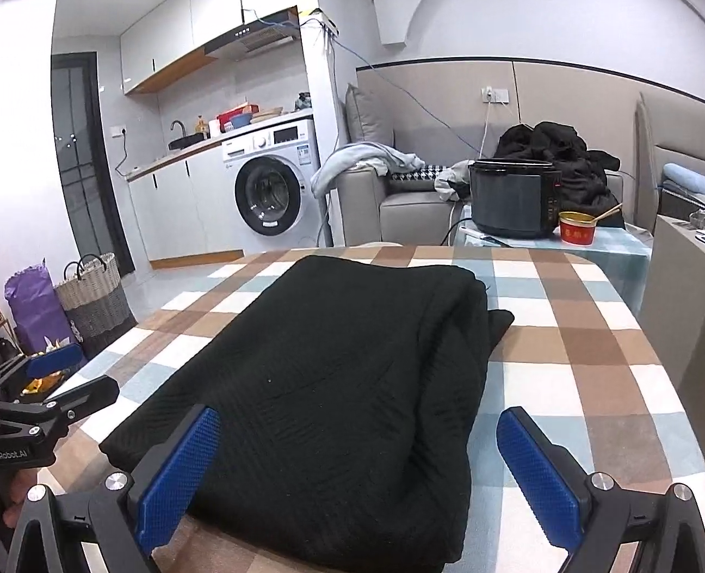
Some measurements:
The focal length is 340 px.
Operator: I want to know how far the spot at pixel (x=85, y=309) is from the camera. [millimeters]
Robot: Around 1185 millimeters.
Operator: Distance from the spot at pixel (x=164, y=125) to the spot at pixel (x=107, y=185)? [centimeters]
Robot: Around 90.6 centimeters.
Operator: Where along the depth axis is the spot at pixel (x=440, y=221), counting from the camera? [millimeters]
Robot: Around 1530 millimeters.
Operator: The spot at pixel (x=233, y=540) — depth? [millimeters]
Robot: Around 139 millimeters.
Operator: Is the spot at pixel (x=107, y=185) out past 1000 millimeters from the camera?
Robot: Yes.
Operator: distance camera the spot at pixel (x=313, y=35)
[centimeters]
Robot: Around 162.3 centimeters.
